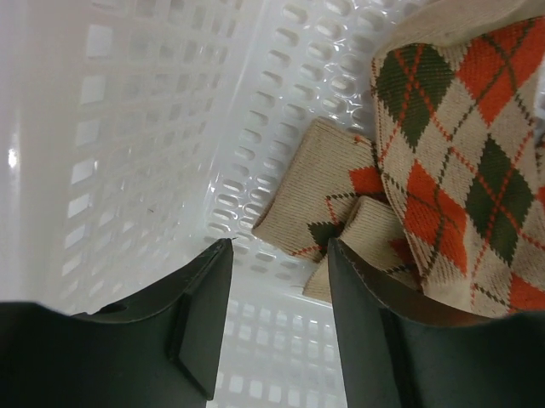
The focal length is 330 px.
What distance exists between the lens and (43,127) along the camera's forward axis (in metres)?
0.066

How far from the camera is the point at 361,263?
111 mm

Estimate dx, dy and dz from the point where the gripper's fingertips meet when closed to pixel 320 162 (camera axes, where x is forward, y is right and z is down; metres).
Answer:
(0.012, 0.020, -0.039)

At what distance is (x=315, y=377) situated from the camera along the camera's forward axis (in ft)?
0.631

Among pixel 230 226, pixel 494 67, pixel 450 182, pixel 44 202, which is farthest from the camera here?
pixel 230 226

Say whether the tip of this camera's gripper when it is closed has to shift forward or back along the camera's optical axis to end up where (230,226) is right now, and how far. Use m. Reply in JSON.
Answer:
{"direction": "forward", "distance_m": 0.037}

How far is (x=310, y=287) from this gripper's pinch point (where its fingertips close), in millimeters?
54

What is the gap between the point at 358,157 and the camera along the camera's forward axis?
16.0cm

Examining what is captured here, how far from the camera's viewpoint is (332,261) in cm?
13.6

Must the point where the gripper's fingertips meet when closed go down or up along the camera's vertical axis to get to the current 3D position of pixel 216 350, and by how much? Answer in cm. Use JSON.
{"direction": "down", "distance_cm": 3.2}

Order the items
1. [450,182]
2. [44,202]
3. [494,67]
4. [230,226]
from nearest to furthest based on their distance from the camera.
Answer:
1. [44,202]
2. [494,67]
3. [450,182]
4. [230,226]

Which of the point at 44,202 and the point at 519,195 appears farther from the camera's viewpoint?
the point at 519,195

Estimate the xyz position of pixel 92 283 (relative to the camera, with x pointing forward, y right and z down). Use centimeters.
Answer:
(11.5, -6.4, 2.8)

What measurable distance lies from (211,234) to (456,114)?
0.137 meters

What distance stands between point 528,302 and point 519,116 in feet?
0.299

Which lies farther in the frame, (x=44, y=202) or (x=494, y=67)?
(x=494, y=67)

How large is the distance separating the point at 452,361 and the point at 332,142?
0.121 metres

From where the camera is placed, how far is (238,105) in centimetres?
15.6

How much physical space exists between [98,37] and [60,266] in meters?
0.063

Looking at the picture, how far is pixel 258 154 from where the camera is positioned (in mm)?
168

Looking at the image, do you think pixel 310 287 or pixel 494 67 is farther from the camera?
pixel 310 287

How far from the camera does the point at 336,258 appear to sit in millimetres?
126

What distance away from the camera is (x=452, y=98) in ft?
0.470

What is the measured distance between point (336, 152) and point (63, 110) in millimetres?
116

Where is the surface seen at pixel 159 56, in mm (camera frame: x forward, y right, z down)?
(92, -33, -41)

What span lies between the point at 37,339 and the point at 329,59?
0.147 metres

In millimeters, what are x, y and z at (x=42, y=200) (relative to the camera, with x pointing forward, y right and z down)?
(75, -54, -1)
